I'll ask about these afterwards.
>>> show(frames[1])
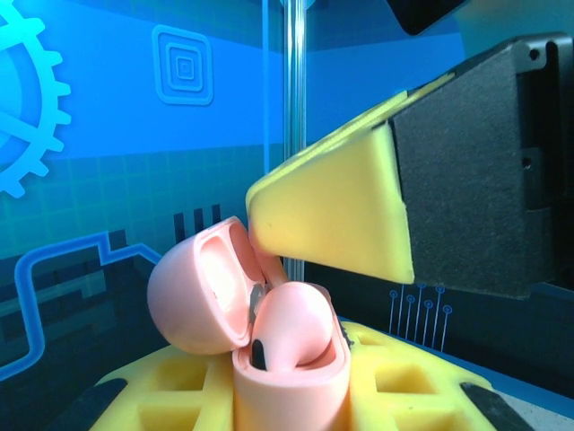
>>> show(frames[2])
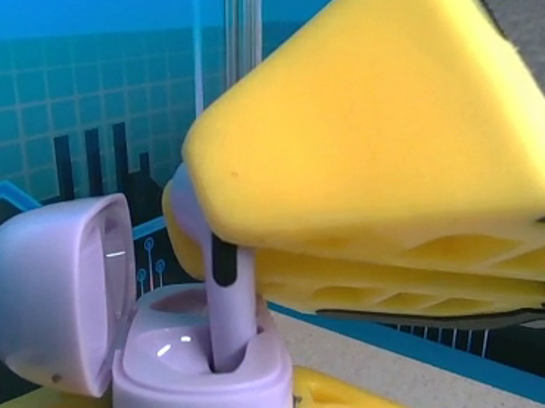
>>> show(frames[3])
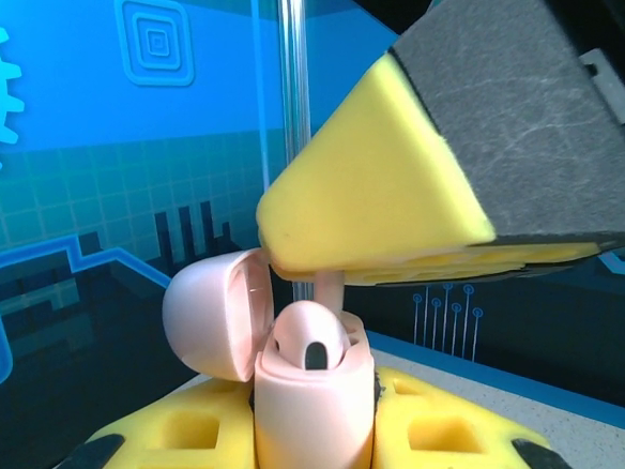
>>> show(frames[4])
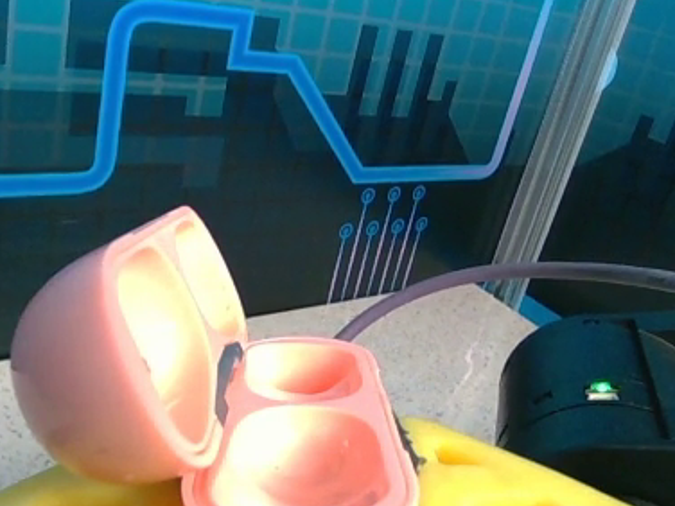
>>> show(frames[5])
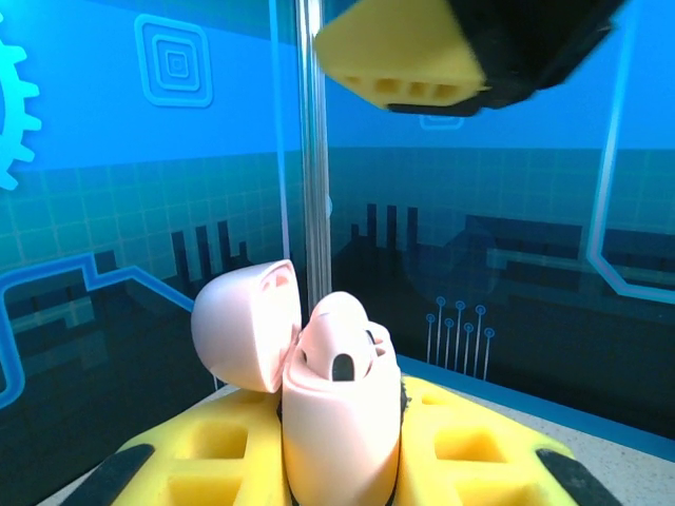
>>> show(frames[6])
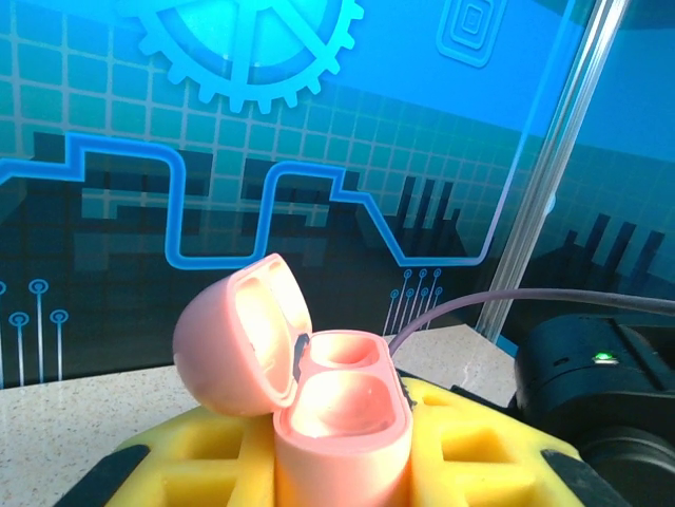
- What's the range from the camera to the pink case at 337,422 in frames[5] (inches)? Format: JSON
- {"result_in": 2.3}
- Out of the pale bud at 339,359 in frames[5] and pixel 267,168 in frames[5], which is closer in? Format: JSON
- {"result": "pale bud at 339,359 in frames[5]"}
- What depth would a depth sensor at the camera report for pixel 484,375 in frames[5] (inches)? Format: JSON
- {"result_in": 29.2}
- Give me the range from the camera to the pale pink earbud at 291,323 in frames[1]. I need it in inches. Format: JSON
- {"result_in": 2.4}
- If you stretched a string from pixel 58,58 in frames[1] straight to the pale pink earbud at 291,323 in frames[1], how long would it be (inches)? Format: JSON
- {"result_in": 20.1}
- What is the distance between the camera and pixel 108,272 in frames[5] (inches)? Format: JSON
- {"result_in": 21.5}
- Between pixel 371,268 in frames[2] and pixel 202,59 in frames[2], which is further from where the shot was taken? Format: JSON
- {"result": "pixel 202,59 in frames[2]"}
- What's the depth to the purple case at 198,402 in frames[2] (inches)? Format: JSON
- {"result_in": 2.4}
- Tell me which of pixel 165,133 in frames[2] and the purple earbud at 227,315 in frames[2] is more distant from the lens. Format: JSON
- {"result": "pixel 165,133 in frames[2]"}
